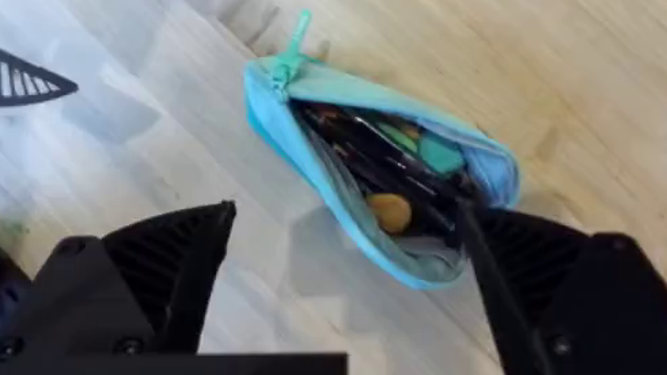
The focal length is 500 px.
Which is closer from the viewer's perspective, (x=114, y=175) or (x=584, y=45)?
(x=584, y=45)

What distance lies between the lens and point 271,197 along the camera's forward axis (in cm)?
44.1

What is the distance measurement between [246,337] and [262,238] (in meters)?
0.09

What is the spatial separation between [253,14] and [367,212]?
0.21 m

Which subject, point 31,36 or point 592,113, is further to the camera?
point 31,36

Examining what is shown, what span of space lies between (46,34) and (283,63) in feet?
0.86

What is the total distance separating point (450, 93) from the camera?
42.8 centimetres

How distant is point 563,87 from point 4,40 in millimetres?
509

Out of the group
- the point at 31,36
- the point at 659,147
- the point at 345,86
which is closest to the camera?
the point at 345,86

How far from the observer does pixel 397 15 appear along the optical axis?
1.424ft

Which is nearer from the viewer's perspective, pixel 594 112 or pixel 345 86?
pixel 345 86

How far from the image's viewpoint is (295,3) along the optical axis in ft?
1.45

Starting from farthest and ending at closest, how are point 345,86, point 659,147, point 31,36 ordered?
point 31,36
point 659,147
point 345,86

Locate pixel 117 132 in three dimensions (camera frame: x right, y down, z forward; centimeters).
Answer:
(-19.7, -5.0, 45.5)

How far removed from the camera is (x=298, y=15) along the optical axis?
1.449 ft

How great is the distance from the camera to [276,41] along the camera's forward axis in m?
0.44

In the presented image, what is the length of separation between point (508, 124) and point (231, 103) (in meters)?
0.24

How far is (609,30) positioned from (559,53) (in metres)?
0.05

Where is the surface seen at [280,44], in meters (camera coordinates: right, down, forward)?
(-0.048, -0.129, 0.443)

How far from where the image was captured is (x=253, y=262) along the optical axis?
0.44m

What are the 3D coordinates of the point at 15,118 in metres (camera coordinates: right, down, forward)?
(-0.295, -0.064, 0.463)

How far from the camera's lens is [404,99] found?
1.153 ft

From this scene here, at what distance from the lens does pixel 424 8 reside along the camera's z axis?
43.2cm
